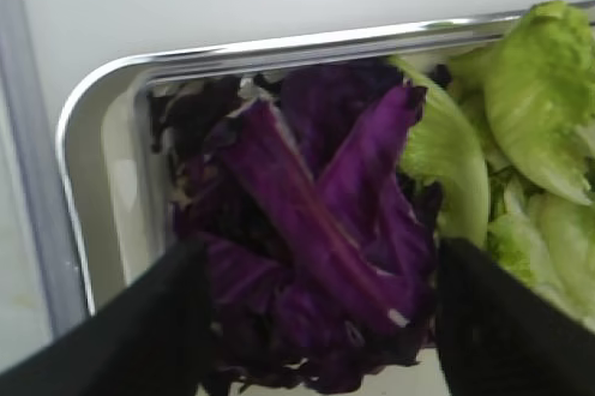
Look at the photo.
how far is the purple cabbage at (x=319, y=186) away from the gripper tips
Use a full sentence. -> The purple cabbage at (x=319, y=186) sits 8.0 cm from the gripper's fingertips.
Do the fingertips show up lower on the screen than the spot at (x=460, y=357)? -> No.
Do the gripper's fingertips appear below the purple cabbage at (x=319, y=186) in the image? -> Yes.
